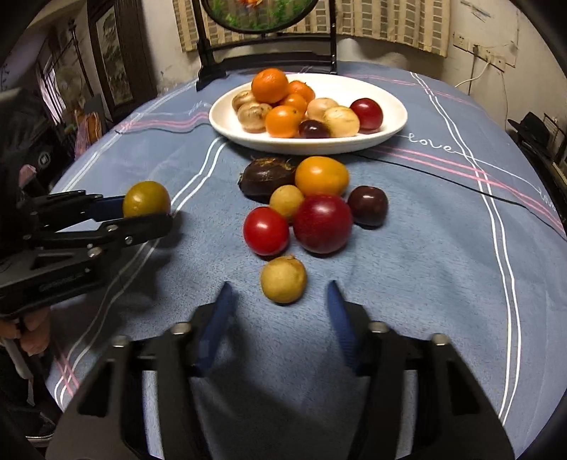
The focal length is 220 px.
Tell me the distance from the viewpoint to the spot at (206, 399). (in centimetres) Roughly is fine. Answer: 9
How far into the scene is the spot at (314, 78), counting from the camera? (in centimetres) Roughly is fine. Answer: 31
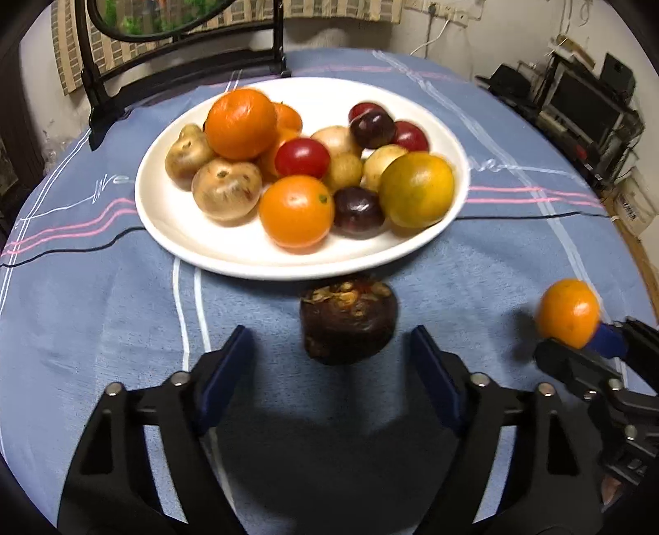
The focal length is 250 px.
Tell me the distance from the viewpoint to the spot at (403, 147). (in centimetres) Roughly is fine. Answer: 16
How far into the scene is the spot at (241, 163), counting from the camera? (in centimetres) Roughly is fine. Answer: 14
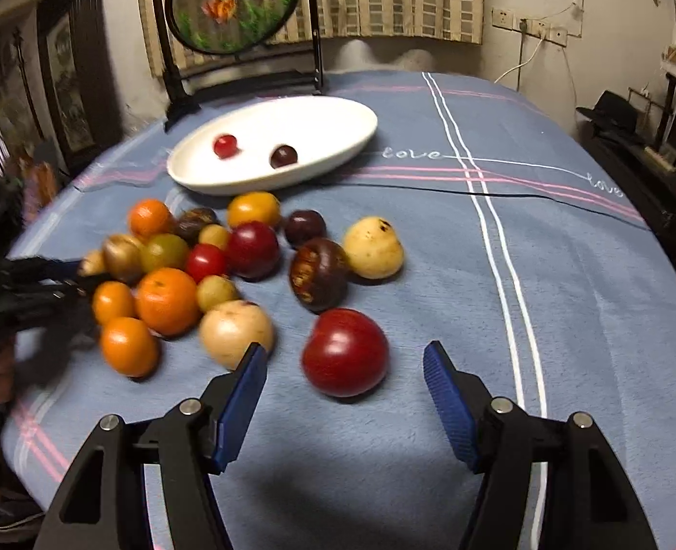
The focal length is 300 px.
Tell me the distance from the viewpoint to the spot at (121, 147). (in centimetres) Roughly is fine. Answer: 47
How far into the scene is the spot at (220, 229), counting from the camera? (in centimetres) Roughly is fine. Answer: 21
